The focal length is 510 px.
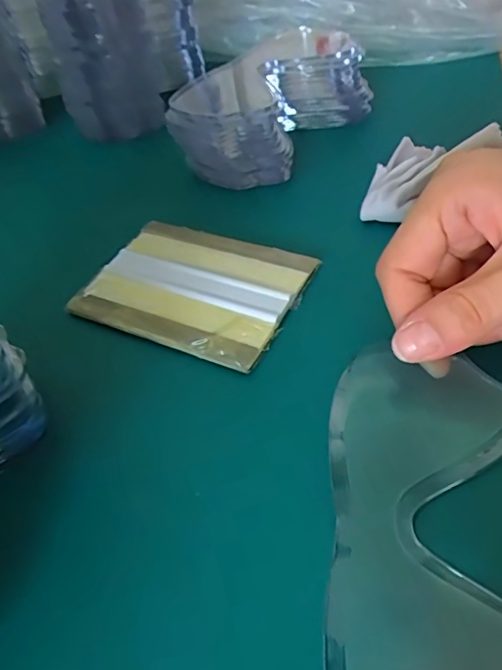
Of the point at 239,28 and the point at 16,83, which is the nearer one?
the point at 16,83

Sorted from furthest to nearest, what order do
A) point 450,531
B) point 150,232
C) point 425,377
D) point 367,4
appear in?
point 367,4
point 150,232
point 425,377
point 450,531

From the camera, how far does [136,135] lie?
377 millimetres

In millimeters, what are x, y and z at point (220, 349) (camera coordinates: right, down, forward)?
(-13, 6, 220)

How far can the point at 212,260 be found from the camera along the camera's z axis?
0.847ft

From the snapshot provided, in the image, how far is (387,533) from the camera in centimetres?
16.1

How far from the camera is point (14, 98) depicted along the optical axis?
0.363 metres

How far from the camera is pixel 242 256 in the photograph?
0.256 m

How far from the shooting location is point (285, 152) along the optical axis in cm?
29.1

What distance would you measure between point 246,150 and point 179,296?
9.9cm

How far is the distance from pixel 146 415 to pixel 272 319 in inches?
2.68

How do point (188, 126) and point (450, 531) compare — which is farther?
point (188, 126)

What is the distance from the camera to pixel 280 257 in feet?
0.832

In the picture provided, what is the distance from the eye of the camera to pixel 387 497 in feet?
0.546

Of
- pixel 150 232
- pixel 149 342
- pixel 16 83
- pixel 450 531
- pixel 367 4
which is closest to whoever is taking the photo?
pixel 450 531

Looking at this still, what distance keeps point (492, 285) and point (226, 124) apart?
17.1 cm

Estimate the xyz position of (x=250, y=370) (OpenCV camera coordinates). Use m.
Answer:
(0.000, 0.015, 0.211)

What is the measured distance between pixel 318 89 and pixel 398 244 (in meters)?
0.178

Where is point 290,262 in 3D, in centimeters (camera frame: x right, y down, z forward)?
(1.9, -3.6, 25.1)

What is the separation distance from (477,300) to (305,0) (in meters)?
0.382

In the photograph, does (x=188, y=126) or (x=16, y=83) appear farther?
(x=16, y=83)

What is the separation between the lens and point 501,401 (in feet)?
0.590

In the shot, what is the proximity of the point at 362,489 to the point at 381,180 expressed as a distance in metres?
0.174
